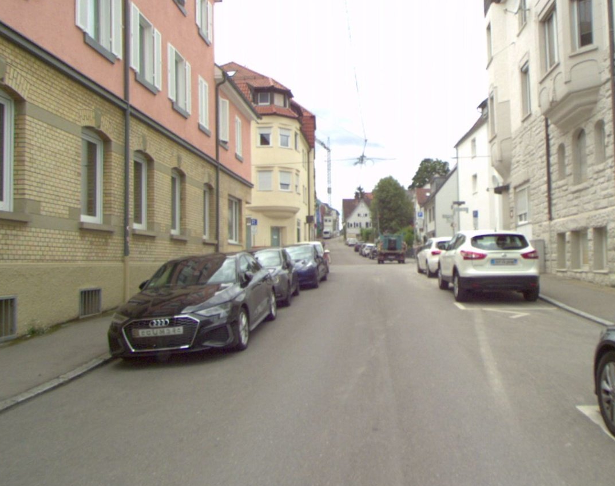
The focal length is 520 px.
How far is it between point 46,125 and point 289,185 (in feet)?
91.0

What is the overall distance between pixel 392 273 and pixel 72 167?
1353 centimetres

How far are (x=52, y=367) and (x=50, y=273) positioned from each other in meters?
2.63

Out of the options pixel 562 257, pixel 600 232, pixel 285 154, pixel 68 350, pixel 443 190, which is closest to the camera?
pixel 68 350

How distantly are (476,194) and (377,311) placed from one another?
3049cm

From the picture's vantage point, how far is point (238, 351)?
7.38m

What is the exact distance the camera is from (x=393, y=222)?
76940 mm

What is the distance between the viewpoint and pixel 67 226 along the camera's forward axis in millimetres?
10397

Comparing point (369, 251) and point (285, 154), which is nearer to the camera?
point (285, 154)

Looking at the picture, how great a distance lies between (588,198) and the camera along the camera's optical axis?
13.0 meters

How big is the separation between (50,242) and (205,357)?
4717 mm

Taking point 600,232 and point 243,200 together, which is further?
point 243,200

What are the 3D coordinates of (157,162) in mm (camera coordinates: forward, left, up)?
(14518, 3838, 2150)

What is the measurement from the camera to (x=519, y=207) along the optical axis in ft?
64.9

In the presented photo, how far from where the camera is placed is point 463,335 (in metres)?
7.85

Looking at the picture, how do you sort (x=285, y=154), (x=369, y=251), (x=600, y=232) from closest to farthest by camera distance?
1. (x=600, y=232)
2. (x=285, y=154)
3. (x=369, y=251)

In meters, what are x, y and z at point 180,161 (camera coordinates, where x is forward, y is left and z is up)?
(16.00, 3.58, 2.41)

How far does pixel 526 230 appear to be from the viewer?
61.5 ft

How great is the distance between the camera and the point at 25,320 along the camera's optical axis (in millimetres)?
9170

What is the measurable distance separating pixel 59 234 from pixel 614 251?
1172 centimetres

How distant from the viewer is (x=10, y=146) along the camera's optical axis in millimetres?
9214

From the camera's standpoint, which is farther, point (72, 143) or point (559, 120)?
point (559, 120)

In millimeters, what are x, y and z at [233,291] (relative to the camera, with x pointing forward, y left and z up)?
(8050, 1032, -732)
